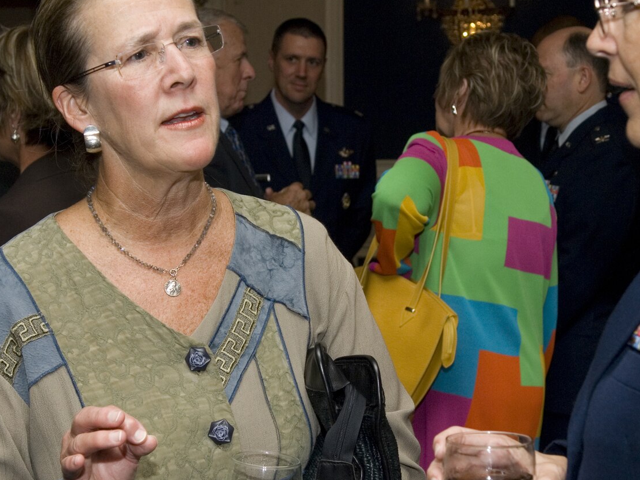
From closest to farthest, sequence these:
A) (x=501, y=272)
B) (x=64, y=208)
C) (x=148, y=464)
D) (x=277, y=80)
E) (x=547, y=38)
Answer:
(x=148, y=464), (x=64, y=208), (x=501, y=272), (x=547, y=38), (x=277, y=80)

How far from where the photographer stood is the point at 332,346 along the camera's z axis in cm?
159

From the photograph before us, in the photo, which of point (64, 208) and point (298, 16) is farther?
point (298, 16)

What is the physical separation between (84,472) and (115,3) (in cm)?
69

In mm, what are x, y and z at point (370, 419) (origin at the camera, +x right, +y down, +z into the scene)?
(70, 249, 1424)

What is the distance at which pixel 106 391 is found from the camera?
1.43 metres

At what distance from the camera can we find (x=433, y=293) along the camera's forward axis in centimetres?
285

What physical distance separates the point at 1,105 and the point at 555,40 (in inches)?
82.3

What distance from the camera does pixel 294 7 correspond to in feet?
24.2

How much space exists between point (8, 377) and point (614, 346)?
2.68ft

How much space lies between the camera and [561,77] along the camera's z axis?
11.9ft

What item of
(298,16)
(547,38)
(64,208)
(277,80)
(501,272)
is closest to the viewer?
(64,208)

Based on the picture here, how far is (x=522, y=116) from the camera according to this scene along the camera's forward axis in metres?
3.12

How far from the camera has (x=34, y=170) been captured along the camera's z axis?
6.92 feet

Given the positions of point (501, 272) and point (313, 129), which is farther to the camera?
point (313, 129)

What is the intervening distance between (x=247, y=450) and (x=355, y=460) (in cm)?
15

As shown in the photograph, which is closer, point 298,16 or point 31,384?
point 31,384

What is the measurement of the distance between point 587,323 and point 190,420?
2109mm

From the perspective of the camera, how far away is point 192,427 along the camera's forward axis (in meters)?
1.44

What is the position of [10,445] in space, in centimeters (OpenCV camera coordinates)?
(-42, 28, 142)

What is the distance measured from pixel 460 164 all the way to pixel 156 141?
1546 millimetres

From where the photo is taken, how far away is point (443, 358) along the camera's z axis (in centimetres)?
278

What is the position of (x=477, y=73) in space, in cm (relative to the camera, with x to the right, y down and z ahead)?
(48, -50, 309)
